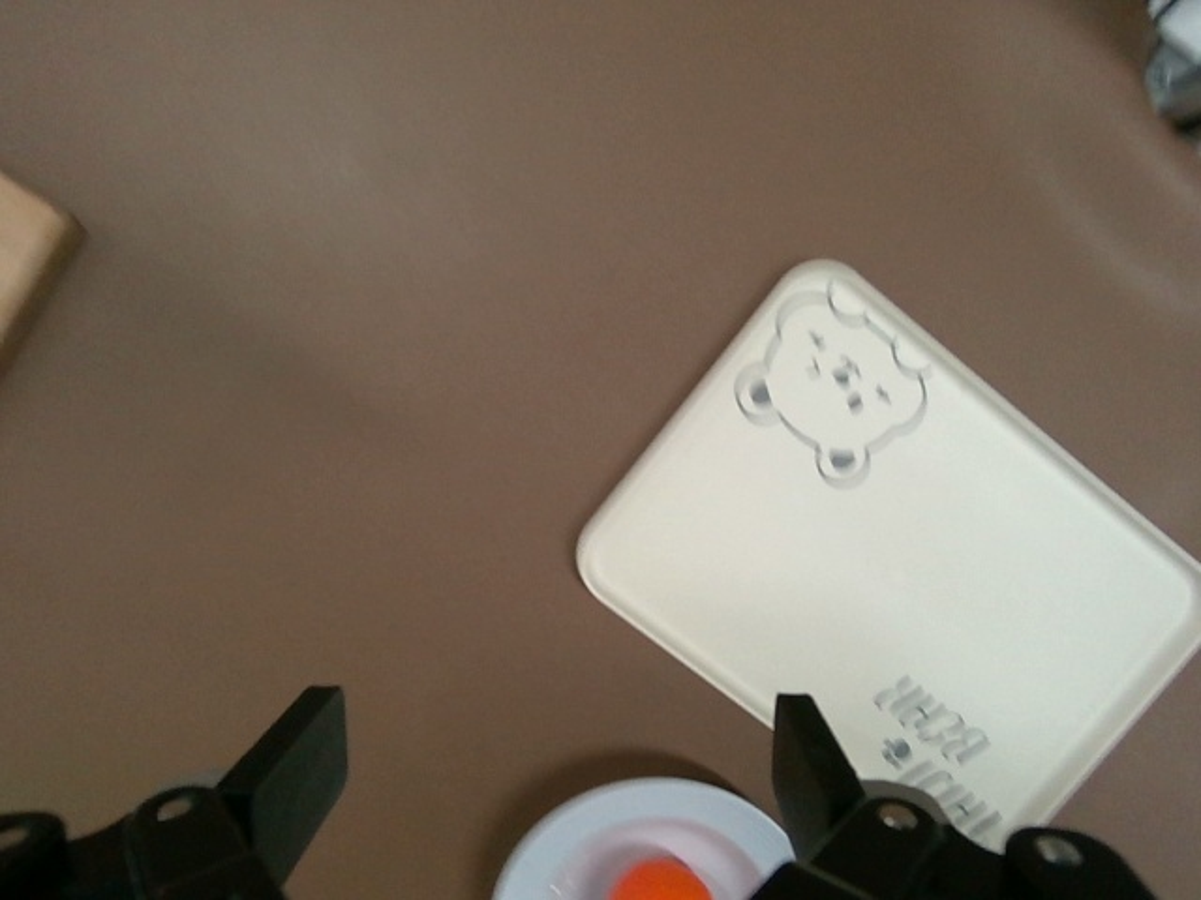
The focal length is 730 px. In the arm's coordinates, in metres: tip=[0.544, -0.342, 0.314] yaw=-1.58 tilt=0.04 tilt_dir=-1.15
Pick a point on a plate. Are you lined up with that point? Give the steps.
Plate: at (601, 844)
Spot straight below the gripper: (573, 518)
Gap right in the image ~ 0.012 m
Gap up in the image ~ -0.219 m
Image right, in the arm's axes = (cos(yaw), sin(yaw)) = (cos(-1.58), sin(-1.58)) = (-0.009, -1.000)
Image up, in the arm's axes = (-sin(yaw), cos(yaw)) = (1.000, -0.009)
Move = gap right * image right + gap up * image up = 0.012 * (-0.009, -1.000) + (-0.219) * (1.000, -0.009) = (-0.219, -0.010) m
Target = tip + move = (0.544, -0.342) + (-0.219, -0.010) = (0.325, -0.352) m
Distance to move = sqrt((-0.219)**2 + (-0.010)**2) = 0.219 m
Lined up (within 0.02 m)? 0.219 >= 0.02, so no
